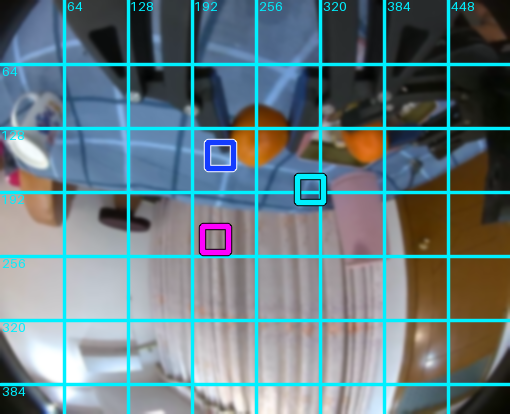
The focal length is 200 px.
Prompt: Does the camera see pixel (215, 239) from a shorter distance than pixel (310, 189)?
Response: no

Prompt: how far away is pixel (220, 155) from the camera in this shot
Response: ~0.357 m

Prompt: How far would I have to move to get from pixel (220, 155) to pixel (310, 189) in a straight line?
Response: ~0.257 m

